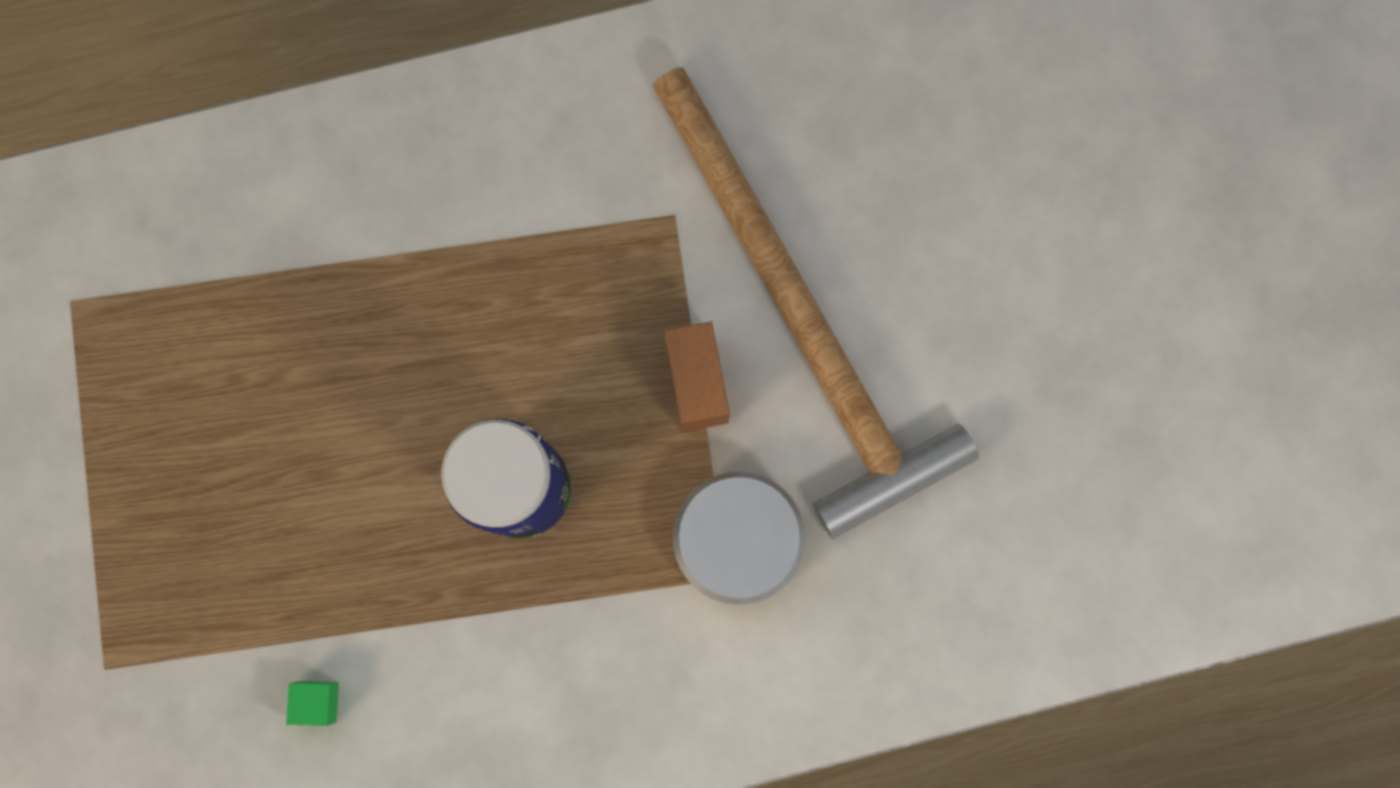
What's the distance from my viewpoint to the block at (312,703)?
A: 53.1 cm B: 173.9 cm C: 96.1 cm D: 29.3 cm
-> C
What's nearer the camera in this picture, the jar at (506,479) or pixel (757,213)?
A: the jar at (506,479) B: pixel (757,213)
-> A
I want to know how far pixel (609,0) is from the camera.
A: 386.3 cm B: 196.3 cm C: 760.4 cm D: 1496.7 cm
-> B
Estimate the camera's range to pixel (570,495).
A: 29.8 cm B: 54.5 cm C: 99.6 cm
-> C
